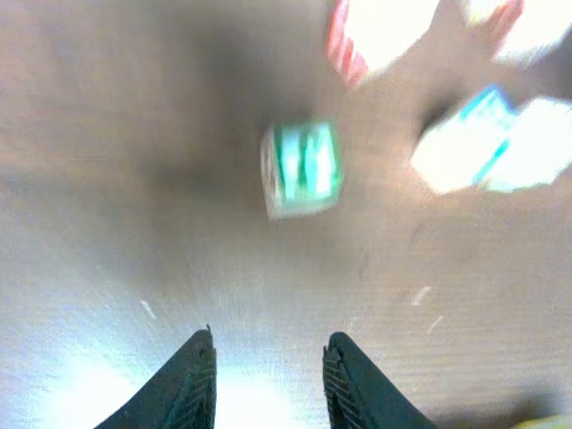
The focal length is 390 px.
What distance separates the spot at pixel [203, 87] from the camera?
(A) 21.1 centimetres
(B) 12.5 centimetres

(A)

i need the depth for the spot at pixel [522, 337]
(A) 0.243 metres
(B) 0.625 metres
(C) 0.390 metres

(A)

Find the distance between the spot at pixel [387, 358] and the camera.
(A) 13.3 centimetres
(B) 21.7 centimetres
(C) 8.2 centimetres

(B)

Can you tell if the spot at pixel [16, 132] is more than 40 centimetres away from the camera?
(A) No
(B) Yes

(A)

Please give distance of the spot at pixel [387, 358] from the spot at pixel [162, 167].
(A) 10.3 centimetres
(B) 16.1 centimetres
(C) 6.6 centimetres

(B)

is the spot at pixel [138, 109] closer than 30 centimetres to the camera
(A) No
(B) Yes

(B)

